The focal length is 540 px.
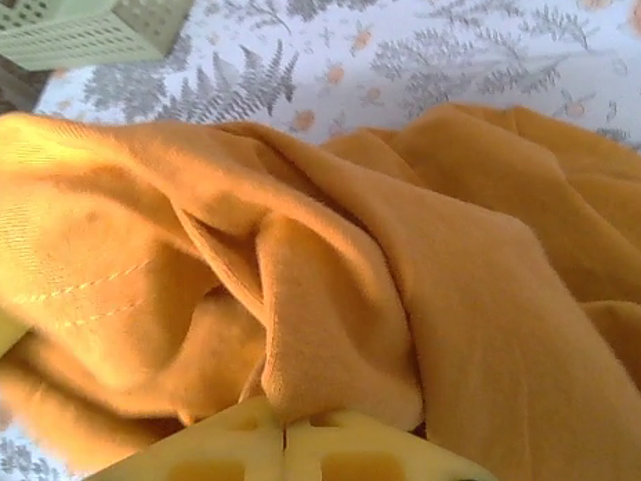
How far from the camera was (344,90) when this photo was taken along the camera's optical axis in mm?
402

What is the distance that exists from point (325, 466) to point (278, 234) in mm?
37

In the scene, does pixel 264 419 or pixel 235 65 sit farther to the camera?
pixel 235 65

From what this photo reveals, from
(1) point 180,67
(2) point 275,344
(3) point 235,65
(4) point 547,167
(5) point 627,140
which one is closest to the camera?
(2) point 275,344

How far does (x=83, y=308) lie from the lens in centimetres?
9.9

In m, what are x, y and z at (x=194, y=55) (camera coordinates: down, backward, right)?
(-0.179, -0.506, -0.122)

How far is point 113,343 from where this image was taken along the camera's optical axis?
3.97 inches

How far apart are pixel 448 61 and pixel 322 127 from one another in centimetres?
9.8

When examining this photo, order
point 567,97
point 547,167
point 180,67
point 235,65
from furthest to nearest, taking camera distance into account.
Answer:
1. point 180,67
2. point 235,65
3. point 567,97
4. point 547,167

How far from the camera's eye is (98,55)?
553mm

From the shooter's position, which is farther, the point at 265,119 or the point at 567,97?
the point at 265,119

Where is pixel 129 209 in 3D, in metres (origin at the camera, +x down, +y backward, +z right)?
(-0.005, -0.092, -0.034)

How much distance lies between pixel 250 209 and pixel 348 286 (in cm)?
2.2

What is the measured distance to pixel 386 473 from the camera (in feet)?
0.243

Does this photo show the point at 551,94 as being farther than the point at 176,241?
Yes

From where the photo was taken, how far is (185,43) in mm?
520

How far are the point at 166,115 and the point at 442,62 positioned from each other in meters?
0.259

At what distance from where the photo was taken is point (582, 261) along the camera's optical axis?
0.233 meters

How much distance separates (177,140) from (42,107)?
0.623 meters

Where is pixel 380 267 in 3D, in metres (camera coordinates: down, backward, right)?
(0.005, -0.098, 0.011)

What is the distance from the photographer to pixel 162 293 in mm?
101

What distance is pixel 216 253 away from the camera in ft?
0.291
